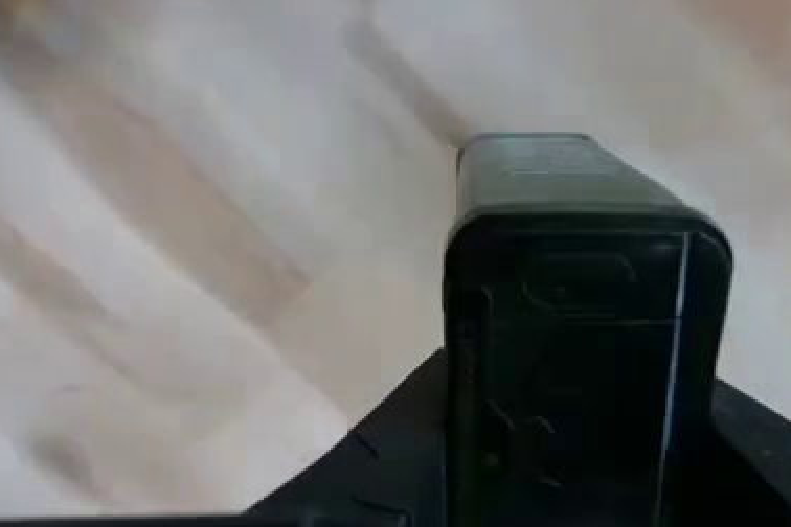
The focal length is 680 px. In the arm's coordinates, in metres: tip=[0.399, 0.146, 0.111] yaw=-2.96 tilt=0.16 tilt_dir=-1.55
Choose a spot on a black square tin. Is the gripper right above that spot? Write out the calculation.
Black square tin: at (584, 352)
Where the gripper would land: (560, 375)
Offset right in the image ~ -0.002 m
Offset up in the image ~ 0.016 m
Image right, in the arm's axes = (cos(yaw), sin(yaw)) = (cos(-2.96), sin(-2.96)) = (-0.984, -0.181)
Image up, in the arm's axes = (-sin(yaw), cos(yaw)) = (0.181, -0.984)
Move = offset right * image right + offset up * image up = -0.002 * (-0.984, -0.181) + 0.016 * (0.181, -0.984) = (0.005, -0.015) m
Target = tip + move = (0.399, 0.146) + (0.005, -0.015) = (0.404, 0.131) m
Distance to move = sqrt(0.005**2 + (-0.015)**2) = 0.016 m
Lined up (within 0.02 m)? 0.016 < 0.02, so yes
